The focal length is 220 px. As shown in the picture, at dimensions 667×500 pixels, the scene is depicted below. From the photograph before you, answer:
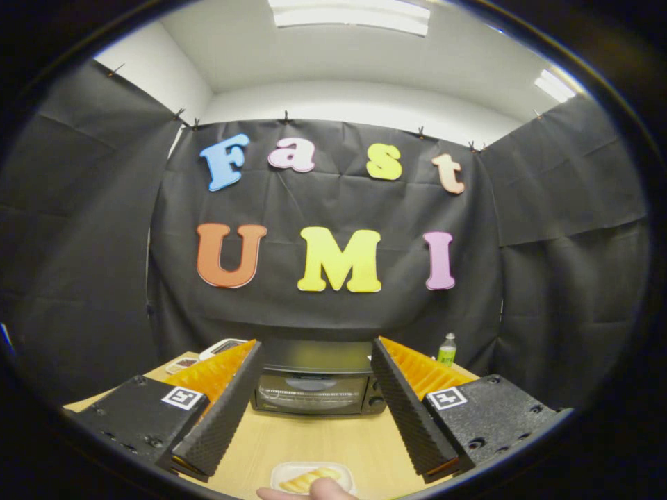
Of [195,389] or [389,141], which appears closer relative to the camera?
[195,389]

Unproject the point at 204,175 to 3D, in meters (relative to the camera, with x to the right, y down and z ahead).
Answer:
(-0.621, -0.424, 0.898)

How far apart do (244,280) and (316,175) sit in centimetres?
62.4

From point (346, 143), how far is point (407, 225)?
580mm

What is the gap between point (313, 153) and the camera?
100.8 cm

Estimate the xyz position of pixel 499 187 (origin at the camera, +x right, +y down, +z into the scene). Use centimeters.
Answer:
(102.4, -44.2, 102.0)

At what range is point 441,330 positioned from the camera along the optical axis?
88.0cm

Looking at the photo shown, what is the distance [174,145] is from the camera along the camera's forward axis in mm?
840

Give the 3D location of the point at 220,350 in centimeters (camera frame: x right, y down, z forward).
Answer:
(-31.1, 32.2, 50.4)

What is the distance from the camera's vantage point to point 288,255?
88.3 centimetres

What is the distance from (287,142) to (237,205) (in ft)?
1.533

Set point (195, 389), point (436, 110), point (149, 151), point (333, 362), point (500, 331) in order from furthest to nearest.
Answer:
point (436, 110)
point (500, 331)
point (149, 151)
point (333, 362)
point (195, 389)

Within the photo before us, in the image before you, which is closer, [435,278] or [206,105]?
[435,278]

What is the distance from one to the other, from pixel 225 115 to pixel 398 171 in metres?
1.191

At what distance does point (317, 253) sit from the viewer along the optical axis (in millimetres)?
903

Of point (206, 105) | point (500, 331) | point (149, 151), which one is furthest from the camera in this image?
point (206, 105)

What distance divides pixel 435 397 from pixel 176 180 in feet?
3.911

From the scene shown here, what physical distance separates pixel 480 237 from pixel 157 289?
63.24 inches

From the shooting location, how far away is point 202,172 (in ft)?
2.955

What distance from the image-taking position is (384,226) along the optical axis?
986mm

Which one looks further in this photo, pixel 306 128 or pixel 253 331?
pixel 306 128

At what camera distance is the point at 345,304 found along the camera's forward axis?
85.8cm

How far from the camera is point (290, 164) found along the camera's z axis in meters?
0.975
